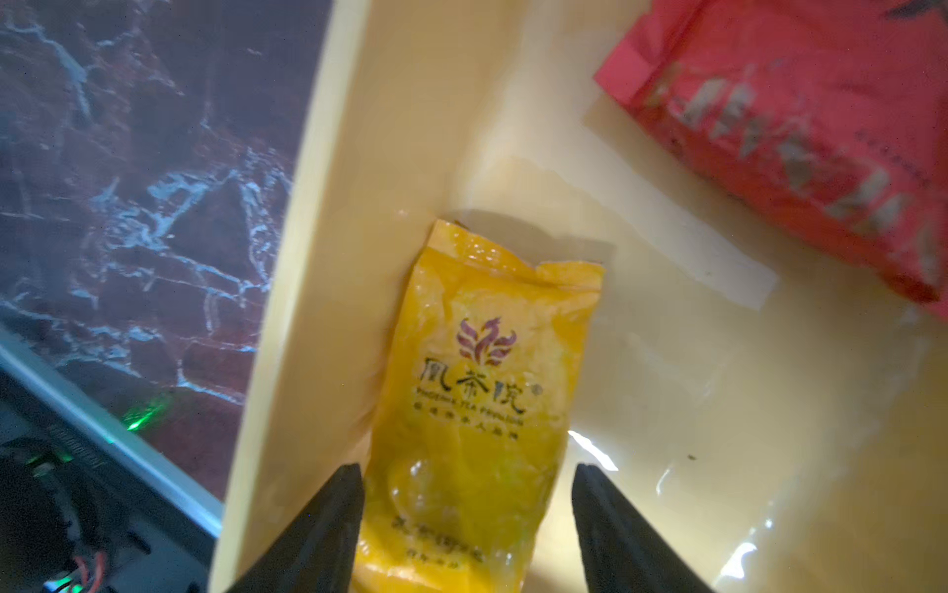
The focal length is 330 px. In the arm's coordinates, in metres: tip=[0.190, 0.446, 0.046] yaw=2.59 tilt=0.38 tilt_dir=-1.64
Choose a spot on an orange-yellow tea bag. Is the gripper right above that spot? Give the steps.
Orange-yellow tea bag: at (487, 369)
Spot straight below the gripper: (467, 481)
Error right in the image ≈ 0.004 m
Error up in the image ≈ 0.031 m
Image right, in the arm's axes = (cos(yaw), sin(yaw)) = (cos(2.59), sin(2.59)) = (-0.852, 0.524)
Image up, in the arm's axes = (-sin(yaw), cos(yaw)) = (-0.524, -0.852)
Move = error right · image right + error up · image up = 0.004 · (-0.852, 0.524) + 0.031 · (-0.524, -0.852) = (-0.020, -0.024) m
Target = tip + move = (0.190, 0.446) + (-0.020, -0.024) = (0.170, 0.422) m
Distance to move = √((-0.020)² + (-0.024)²) = 0.031 m
Lined up (within 0.02 m)? 0.031 ≥ 0.02, so no
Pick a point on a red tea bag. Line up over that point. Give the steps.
Red tea bag: at (795, 128)
Spot straight below the gripper: (467, 481)
Error right in the image ≈ 0.068 m
Error up in the image ≈ 0.085 m
Image right, in the arm's axes = (cos(yaw), sin(yaw)) = (cos(2.59), sin(2.59)) = (-0.852, 0.524)
Image up, in the arm's axes = (-sin(yaw), cos(yaw)) = (-0.524, -0.852)
Move = error right · image right + error up · image up = 0.068 · (-0.852, 0.524) + 0.085 · (-0.524, -0.852) = (-0.102, -0.037) m
Target = tip + move = (0.190, 0.446) + (-0.102, -0.037) = (0.088, 0.409) m
Distance to move = √((-0.102)² + (-0.037)²) = 0.109 m
Lined up already (within 0.02 m)? 0.109 ≥ 0.02, so no
